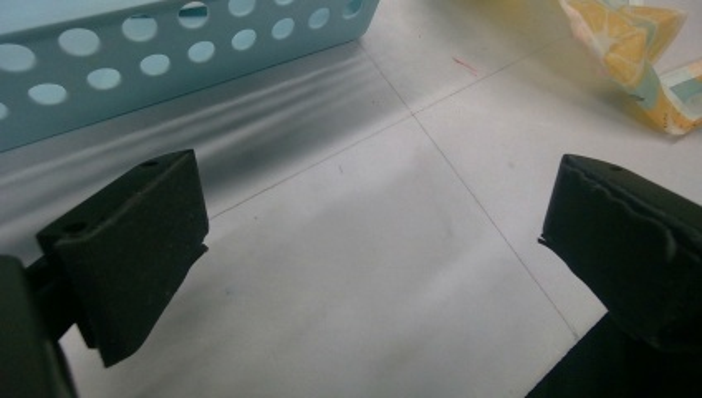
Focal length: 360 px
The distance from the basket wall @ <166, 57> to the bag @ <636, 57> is 20.4 centimeters.
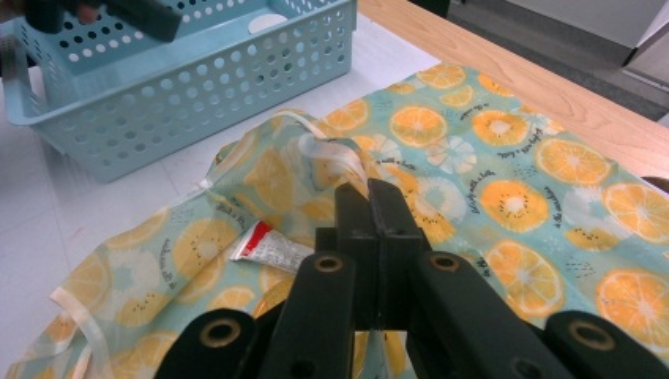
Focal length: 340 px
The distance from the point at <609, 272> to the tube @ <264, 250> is 23.0 centimeters.
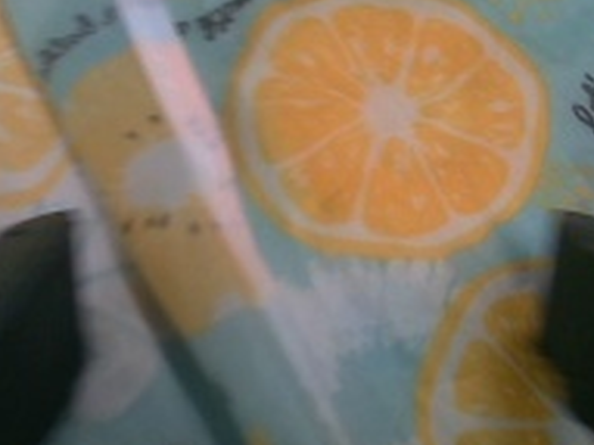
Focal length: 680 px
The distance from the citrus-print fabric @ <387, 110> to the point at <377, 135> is 0.5 centimeters.
